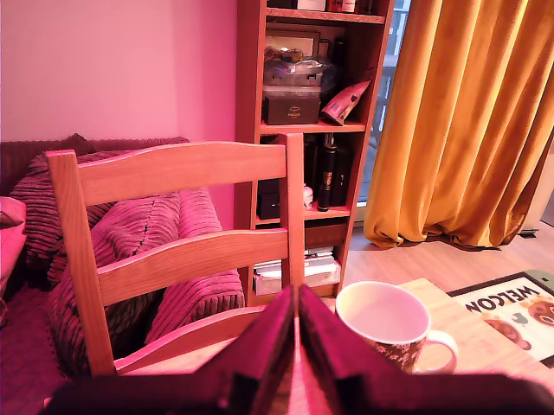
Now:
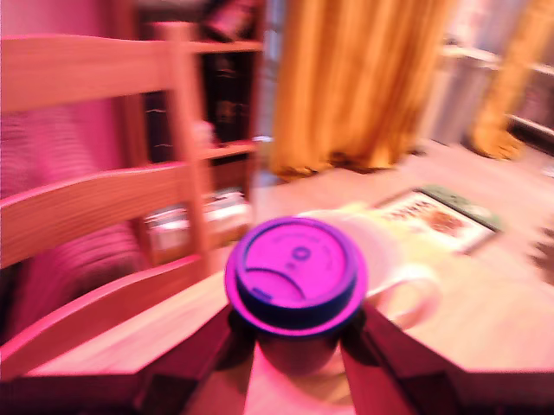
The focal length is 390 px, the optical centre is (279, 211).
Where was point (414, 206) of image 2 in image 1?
[514, 290]
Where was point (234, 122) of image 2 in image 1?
[335, 190]
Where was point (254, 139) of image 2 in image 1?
[353, 206]
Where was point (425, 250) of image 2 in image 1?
[471, 328]
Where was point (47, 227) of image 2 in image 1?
[190, 265]
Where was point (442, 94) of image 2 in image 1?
out of view
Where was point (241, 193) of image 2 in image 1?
[332, 253]
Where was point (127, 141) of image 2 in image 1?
[243, 199]
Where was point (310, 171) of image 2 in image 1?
[403, 240]
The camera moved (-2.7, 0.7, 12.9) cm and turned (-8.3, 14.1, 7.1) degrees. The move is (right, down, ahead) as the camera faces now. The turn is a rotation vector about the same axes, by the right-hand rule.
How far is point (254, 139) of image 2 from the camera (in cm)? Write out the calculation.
In image 1: (353, 206)
Lens distortion: small
Corrected for the turn = (353, 206) rotated by (8.3, -14.1, -7.1) degrees = (252, 146)
Parallax in y = 146 − 139 = 7 px, too small to triangulate
Depth ≈ 132.0 cm
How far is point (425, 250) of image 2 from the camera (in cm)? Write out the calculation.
In image 1: (471, 328)
Lens distortion: small
Corrected for the turn = (471, 328) rotated by (8.3, -14.1, -7.1) degrees = (367, 245)
Parallax in x = 367 − 425 = -58 px
Pixels from centre = 367 − 279 = 88 px
Depth = (focal length × move right − pixels from centre × move ahead) ÷ parallax = (390 × (-2.7) − 88 × 12.9) ÷ (-58) = (-1053 − 1135.2) ÷ (-58) = -2188.2 ÷ (-58) = 37.7 cm
